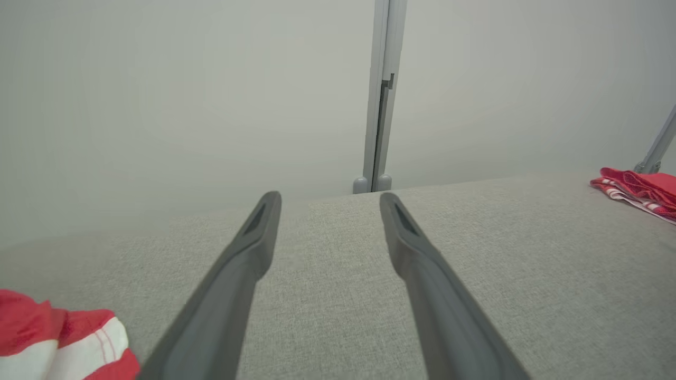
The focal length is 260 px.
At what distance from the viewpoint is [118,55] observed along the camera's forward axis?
0.459 meters

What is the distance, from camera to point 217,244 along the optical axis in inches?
11.48

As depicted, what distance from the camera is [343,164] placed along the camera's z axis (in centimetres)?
66.9

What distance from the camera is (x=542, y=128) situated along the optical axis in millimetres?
742

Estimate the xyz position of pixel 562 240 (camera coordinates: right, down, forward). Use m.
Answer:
(0.260, 0.068, 0.288)

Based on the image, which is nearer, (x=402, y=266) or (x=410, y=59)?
(x=402, y=266)

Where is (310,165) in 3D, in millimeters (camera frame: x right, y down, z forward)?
(-67, -41, 649)

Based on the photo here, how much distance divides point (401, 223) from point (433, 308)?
3.0 cm

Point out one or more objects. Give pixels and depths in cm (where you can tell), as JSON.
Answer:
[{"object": "folded garment", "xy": [638, 185]}, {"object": "metal post", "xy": [379, 106], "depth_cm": 62.9}, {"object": "striped cloth", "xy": [63, 342], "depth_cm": 17.7}]

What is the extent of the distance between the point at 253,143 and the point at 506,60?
0.644m

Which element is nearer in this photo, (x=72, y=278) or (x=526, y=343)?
(x=526, y=343)

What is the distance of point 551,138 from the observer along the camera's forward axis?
0.770 meters

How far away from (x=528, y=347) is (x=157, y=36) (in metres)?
0.674

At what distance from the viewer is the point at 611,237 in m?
0.295

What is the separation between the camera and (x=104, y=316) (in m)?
0.205

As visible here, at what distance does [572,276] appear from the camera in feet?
0.789

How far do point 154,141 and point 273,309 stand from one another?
513 mm

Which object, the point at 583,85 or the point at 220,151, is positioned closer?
the point at 220,151
